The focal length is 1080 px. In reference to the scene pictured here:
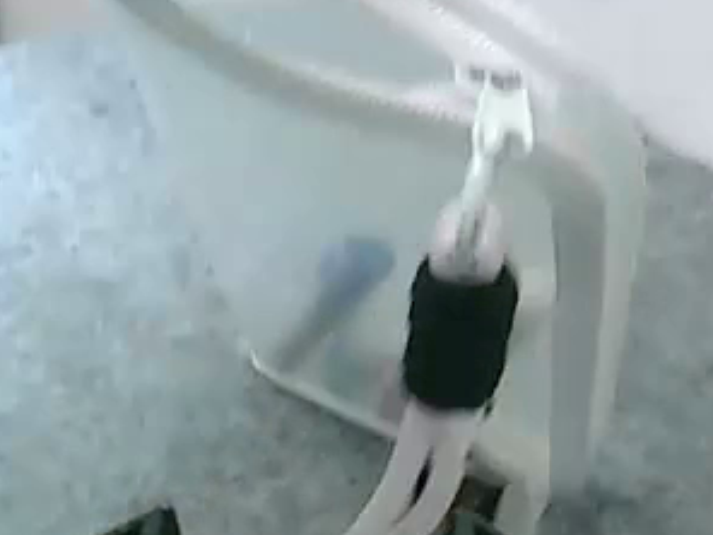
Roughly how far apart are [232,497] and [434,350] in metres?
0.14

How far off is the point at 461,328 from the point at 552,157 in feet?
0.12

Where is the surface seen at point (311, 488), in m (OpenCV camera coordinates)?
(-0.014, 0.068, 0.333)

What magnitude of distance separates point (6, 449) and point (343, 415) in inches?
4.34

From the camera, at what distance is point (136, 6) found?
0.726 ft

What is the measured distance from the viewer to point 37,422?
1.139 feet

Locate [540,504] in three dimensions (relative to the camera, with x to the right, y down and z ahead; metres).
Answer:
(0.054, 0.070, 0.324)

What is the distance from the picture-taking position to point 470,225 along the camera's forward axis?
197 millimetres

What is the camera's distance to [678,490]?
0.34m

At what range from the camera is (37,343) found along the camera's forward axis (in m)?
0.38

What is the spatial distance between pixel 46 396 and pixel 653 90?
1.060ft

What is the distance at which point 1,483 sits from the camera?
0.33m

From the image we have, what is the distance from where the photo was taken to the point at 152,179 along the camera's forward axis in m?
0.48

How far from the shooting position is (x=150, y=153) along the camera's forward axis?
0.50 metres

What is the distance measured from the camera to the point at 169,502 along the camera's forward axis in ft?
1.06

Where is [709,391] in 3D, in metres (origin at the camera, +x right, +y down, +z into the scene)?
(0.121, 0.043, 0.385)
